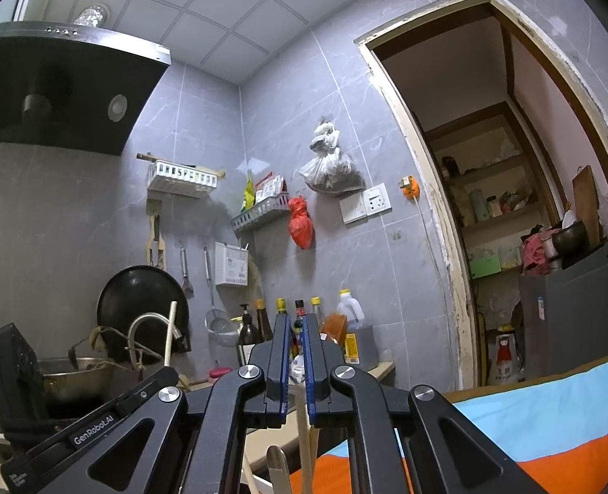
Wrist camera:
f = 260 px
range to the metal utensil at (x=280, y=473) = 11cm.
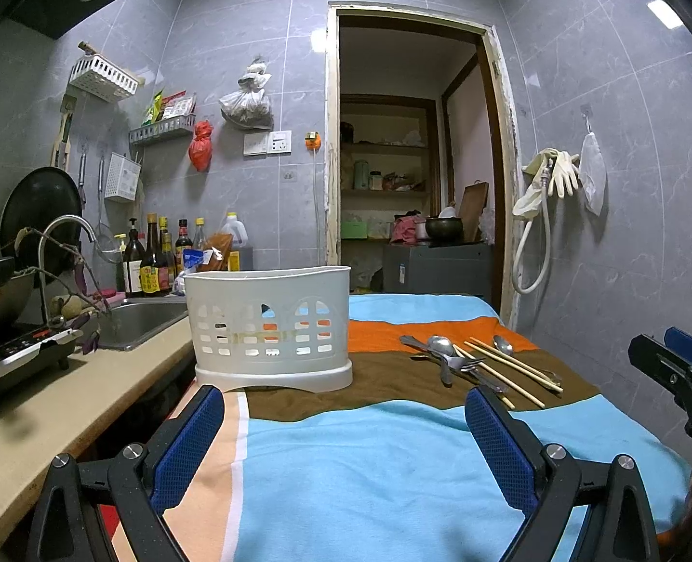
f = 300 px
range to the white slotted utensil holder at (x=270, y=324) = 28cm.
